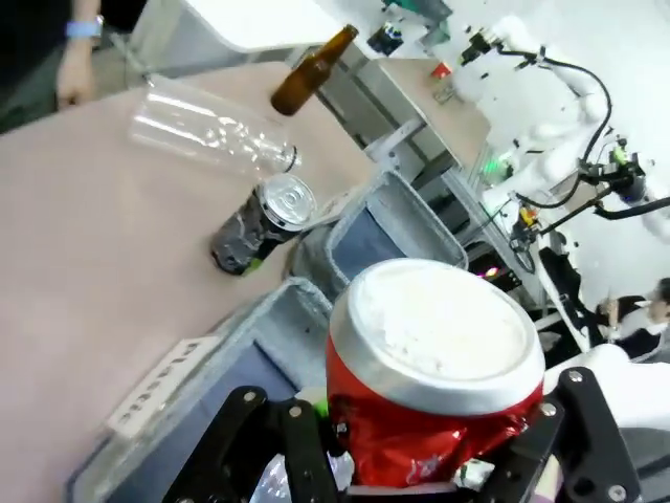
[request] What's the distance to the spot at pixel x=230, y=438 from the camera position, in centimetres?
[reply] 9.2
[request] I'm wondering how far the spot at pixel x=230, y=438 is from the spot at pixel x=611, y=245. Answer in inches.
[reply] 125.2
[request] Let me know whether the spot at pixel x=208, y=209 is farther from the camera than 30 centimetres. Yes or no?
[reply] yes
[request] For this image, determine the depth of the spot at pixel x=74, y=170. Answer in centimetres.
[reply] 33.1
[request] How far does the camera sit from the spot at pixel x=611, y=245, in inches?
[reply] 94.6
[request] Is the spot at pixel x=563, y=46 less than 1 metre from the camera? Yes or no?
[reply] no
